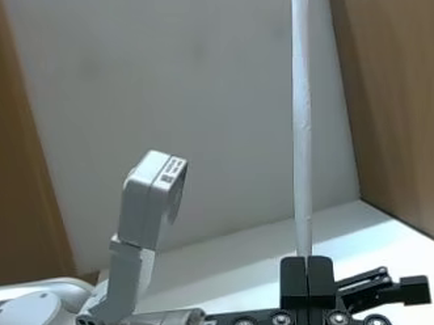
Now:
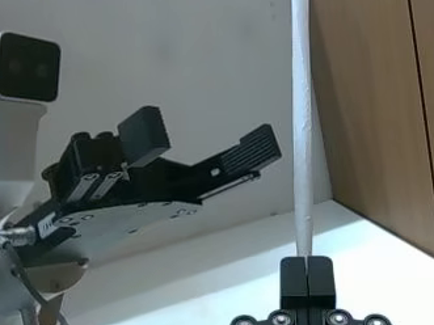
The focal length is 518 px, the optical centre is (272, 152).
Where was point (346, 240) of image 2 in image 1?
[375, 241]
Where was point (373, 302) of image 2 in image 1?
hidden
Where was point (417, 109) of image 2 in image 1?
out of view
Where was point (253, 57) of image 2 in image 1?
[283, 55]
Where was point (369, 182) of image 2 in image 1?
[399, 182]
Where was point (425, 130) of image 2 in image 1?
out of view
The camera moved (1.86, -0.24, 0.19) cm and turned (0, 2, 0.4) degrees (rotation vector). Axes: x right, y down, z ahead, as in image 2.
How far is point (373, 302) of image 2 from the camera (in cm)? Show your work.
Same point in image 1: hidden, so can't triangulate
Depth: about 61.7 cm
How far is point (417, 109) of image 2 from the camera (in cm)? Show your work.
Same point in image 1: out of view, so can't triangulate
Depth: about 64.3 cm
